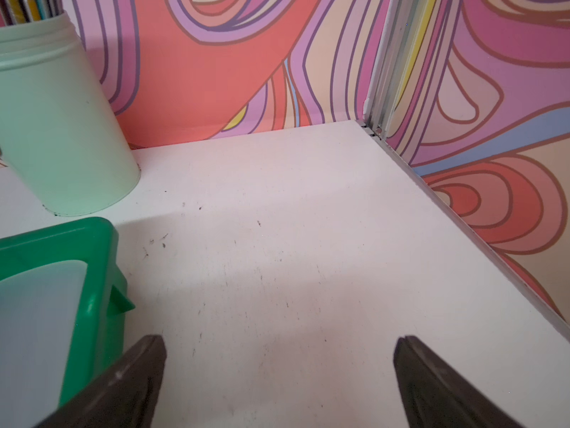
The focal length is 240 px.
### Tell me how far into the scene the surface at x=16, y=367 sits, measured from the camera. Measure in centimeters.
14 centimeters

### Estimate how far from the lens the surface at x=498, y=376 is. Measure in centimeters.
17 centimeters

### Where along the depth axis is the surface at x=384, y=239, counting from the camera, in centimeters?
26 centimeters

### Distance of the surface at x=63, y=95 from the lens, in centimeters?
22 centimeters

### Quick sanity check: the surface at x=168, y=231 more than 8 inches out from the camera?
yep

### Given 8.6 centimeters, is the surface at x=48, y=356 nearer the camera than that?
nope

